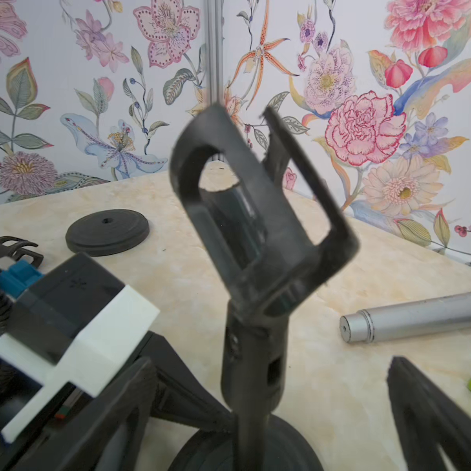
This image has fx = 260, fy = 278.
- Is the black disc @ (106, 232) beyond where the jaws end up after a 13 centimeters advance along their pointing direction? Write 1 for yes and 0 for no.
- 1
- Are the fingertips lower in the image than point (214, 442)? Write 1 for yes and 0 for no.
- 0
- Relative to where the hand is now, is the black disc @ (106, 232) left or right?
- left
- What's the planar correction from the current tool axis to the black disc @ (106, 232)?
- 24.8 centimeters to the left, 9.5 centimeters down
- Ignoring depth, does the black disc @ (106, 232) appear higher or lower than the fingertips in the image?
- higher
